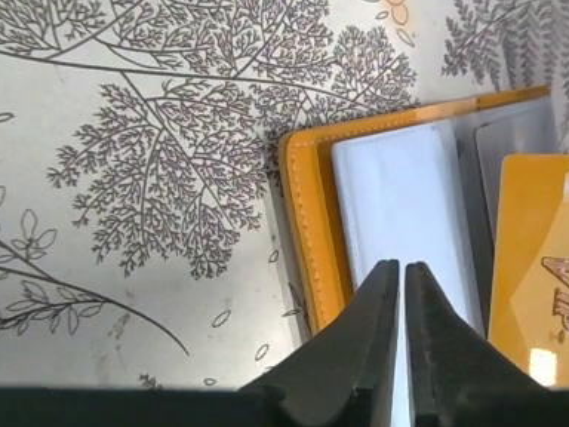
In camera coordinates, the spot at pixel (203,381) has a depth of 6.2 in.
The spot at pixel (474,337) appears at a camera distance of 3.7 in.
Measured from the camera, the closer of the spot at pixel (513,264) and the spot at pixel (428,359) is the spot at pixel (428,359).
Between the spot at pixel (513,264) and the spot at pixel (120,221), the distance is 4.9 in.
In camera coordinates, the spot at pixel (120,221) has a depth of 5.7 in.
